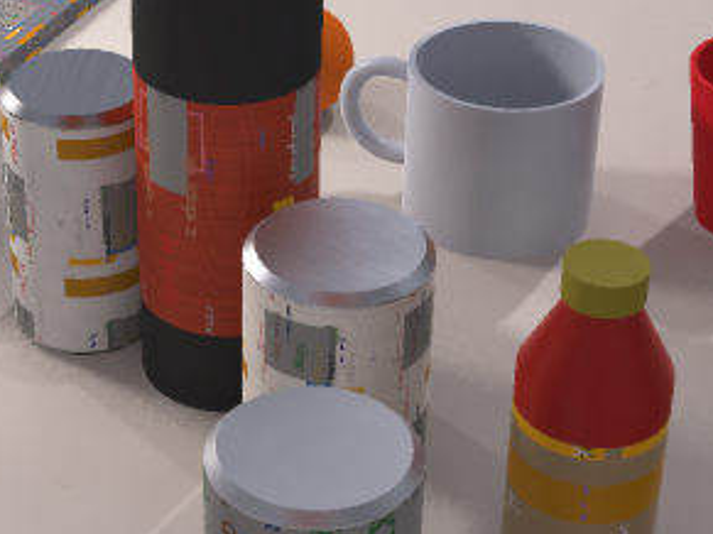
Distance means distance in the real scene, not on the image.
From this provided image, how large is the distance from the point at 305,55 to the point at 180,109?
0.05 m

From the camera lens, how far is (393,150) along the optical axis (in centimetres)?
104.1

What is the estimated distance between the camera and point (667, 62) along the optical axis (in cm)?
117.0

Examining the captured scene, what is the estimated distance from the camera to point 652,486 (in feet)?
2.54

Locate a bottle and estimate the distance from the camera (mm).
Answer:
(586, 447), 751 mm

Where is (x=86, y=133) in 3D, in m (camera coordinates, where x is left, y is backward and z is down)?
(0.110, -0.865, -0.055)

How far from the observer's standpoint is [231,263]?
0.86 m

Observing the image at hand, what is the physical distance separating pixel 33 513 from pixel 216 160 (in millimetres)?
159

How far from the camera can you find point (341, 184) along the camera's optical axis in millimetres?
1056

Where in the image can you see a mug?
(493, 155)

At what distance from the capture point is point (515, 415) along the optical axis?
0.77 meters

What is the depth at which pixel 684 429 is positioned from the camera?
903 mm

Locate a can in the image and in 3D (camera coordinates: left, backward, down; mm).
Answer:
(72,199), at (119, -882, -28)

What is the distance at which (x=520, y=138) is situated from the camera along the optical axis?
38.09 inches

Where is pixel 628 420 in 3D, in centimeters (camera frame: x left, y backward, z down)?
(-9.4, -74.5, 5.3)
